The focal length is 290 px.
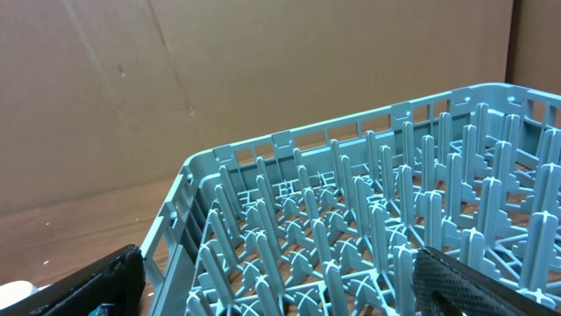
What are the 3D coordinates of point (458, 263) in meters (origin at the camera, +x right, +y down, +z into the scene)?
(0.050, 0.030, 0.079)

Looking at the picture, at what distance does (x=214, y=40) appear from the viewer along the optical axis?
530mm

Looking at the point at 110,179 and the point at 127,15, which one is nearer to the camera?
the point at 127,15

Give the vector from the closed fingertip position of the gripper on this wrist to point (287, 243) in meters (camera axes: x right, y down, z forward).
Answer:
(0.013, 0.076, 0.268)

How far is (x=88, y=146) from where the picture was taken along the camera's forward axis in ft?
1.991

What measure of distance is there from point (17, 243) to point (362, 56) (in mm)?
748

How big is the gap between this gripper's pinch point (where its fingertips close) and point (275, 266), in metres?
0.181

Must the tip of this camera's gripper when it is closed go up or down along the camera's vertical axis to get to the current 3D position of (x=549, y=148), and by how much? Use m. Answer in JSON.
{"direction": "up", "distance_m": 0.045}

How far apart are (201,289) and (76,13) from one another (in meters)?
0.520

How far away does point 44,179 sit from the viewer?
63.6 centimetres

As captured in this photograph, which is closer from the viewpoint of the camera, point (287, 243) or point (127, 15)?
point (287, 243)

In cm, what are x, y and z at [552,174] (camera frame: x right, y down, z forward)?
(25.4, 1.6, 26.1)

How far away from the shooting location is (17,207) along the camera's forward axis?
2.182 ft

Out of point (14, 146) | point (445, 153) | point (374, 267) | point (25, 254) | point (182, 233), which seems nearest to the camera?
point (374, 267)

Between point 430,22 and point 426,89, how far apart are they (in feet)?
0.414

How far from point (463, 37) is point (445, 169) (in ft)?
1.041

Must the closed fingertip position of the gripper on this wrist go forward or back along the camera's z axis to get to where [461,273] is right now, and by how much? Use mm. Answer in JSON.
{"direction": "back", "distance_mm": 22}

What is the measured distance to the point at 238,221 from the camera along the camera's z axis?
0.441 metres

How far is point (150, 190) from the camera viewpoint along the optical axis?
607 millimetres

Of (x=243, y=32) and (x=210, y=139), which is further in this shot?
(x=210, y=139)

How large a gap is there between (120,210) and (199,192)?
236 millimetres

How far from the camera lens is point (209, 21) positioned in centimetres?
51.6

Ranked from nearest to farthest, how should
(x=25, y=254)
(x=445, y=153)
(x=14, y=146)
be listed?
(x=445, y=153) < (x=25, y=254) < (x=14, y=146)

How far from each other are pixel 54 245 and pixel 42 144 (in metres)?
0.237

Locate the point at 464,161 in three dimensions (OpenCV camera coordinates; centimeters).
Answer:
(24.3, 0.5, 36.9)

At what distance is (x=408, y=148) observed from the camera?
42.7cm

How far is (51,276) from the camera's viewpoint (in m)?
0.418
